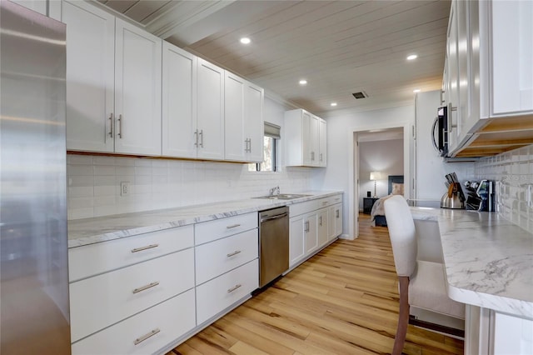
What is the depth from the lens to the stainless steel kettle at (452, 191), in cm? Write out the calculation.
Opposite edges: (452, 172), (452, 209)
True span across the line of sight ≈ 35.8 cm
Span in the image = 209 − 172 = 37 px
Focal length ≈ 250 px
Depth = focal length × true span ÷ span in the image = 250 × 35.8 ÷ 37 = 241.9 cm
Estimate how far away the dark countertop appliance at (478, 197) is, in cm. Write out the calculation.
Opposite edges: (481, 180), (481, 211)
True span across the line of sight ≈ 26.4 cm
Span in the image = 211 − 180 = 31 px
Depth = focal length × true span ÷ span in the image = 250 × 26.4 ÷ 31 = 212.9 cm
